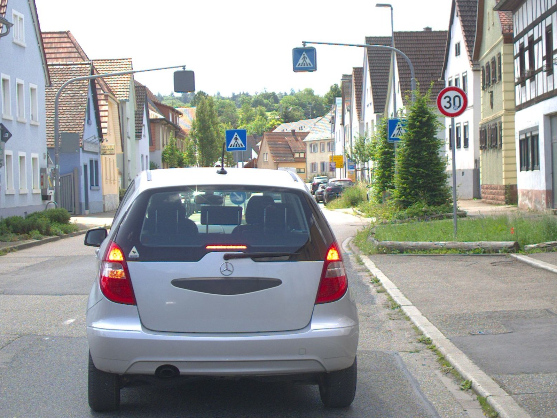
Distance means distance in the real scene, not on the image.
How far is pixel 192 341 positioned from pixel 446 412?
6.05ft

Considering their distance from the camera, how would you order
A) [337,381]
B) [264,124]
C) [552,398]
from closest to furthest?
[337,381] → [552,398] → [264,124]

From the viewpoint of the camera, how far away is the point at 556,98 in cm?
3575

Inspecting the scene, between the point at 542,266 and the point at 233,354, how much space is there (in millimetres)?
12175

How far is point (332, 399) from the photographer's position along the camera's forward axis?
7.69m

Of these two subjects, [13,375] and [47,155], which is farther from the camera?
[47,155]

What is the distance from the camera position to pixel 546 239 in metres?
21.0

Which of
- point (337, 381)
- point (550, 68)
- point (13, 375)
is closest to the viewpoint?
point (337, 381)

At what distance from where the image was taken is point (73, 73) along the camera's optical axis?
54380 millimetres

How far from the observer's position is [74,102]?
2095 inches

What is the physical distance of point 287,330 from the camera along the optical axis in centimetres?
735

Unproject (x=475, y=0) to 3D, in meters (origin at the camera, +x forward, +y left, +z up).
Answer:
(59.40, -9.75, 10.28)

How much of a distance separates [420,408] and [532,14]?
111 ft

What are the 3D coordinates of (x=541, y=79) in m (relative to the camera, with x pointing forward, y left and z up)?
(38.79, -8.53, 4.15)

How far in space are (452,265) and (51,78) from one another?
1118 inches

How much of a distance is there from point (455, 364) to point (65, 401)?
3350mm

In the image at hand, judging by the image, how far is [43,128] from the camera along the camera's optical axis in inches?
1715

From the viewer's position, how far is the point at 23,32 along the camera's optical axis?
41.2 metres

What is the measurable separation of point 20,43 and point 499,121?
2080 cm

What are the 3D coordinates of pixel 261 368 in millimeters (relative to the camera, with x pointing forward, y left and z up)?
(7276, 104, -963)

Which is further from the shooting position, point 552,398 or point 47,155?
point 47,155

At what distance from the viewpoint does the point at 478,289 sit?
51.2ft

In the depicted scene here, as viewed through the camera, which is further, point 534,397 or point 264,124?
point 264,124
